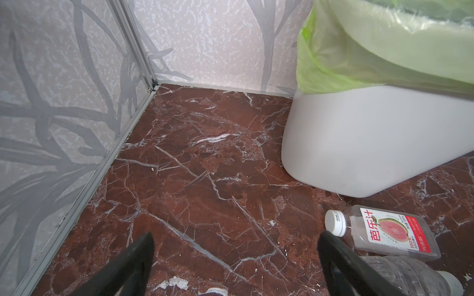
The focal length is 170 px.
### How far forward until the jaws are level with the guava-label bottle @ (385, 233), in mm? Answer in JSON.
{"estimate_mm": 118}

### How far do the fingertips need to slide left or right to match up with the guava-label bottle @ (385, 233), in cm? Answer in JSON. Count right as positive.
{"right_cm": 24.4}

